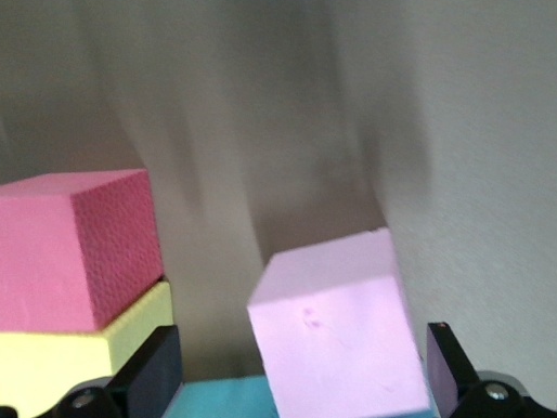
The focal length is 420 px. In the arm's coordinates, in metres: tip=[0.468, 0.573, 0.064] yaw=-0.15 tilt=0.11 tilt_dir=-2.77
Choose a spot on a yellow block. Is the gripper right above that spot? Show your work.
Yellow block: pixel (34, 366)
Going straight down, the gripper lands at: (304, 328)
Gap right in the picture ≈ -0.121 m
Gap up in the picture ≈ -0.024 m
Picture right, in the arm's axes = (cos(yaw), sin(yaw)) = (cos(-0.15), sin(-0.15)) = (0.989, -0.149)
Picture up, in the arm's axes = (-sin(yaw), cos(yaw)) = (0.149, 0.989)
Move = gap right × picture right + gap up × picture up = -0.121 × (0.989, -0.149) + (-0.024) × (0.149, 0.989) = (-0.123, -0.006) m
New position = tip + move = (0.468, 0.573) + (-0.123, -0.006) = (0.345, 0.567) m
Length of the move = √((-0.123)² + (-0.006)²) = 0.123 m
Lined up (within 0.02 m)? 0.123 ≥ 0.02, so no
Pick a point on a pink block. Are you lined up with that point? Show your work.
Pink block: pixel (325, 307)
Going straight down, the gripper lands at: (304, 328)
Gap right in the picture ≈ 0.009 m
Gap up in the picture ≈ 0.014 m
Picture right, in the arm's axes = (cos(yaw), sin(yaw)) = (cos(-0.15), sin(-0.15)) = (0.989, -0.149)
Picture up, in the arm's axes = (-sin(yaw), cos(yaw)) = (0.149, 0.989)
Move = gap right × picture right + gap up × picture up = 0.009 × (0.989, -0.149) + 0.014 × (0.149, 0.989) = (0.011, 0.013) m
New position = tip + move = (0.468, 0.573) + (0.011, 0.013) = (0.479, 0.586) m
Length of the move = √(0.011² + 0.013²) = 0.017 m
Lined up (within 0.02 m)? 0.017 < 0.02, so yes
